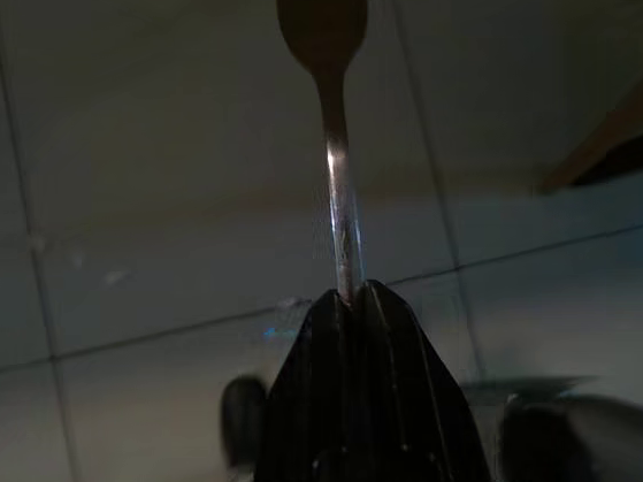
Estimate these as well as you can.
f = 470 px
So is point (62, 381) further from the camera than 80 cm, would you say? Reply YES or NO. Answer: NO
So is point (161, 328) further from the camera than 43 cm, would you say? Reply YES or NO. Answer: YES
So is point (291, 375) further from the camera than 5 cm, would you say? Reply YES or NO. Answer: YES
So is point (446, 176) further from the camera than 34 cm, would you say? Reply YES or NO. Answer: YES
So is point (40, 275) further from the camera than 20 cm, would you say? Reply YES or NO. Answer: YES
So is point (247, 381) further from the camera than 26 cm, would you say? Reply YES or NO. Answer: YES
